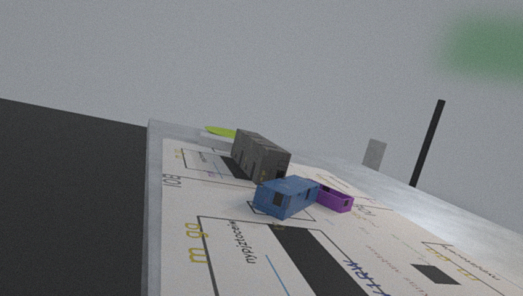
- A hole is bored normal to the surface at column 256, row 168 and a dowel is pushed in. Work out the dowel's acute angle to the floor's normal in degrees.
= 89
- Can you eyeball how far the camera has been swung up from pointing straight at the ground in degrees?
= 81
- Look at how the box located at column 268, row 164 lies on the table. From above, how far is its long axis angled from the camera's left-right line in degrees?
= 72
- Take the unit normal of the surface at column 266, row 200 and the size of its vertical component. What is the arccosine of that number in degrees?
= 90
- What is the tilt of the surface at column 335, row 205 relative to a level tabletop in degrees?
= 90
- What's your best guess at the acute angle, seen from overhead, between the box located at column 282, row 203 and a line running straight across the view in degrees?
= 61
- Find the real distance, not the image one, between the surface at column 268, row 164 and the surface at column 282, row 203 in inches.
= 4.6
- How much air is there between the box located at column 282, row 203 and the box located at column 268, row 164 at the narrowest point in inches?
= 0.6
